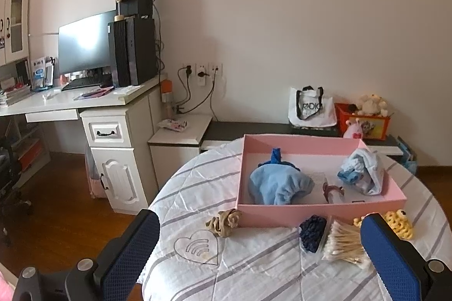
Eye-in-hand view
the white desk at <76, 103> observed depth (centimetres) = 139.5
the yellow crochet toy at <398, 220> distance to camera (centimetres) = 46.0
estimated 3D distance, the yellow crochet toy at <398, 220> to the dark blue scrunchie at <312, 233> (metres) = 0.200
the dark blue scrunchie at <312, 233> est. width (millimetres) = 51
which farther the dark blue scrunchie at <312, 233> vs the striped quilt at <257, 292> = dark blue scrunchie
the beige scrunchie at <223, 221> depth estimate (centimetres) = 45.3
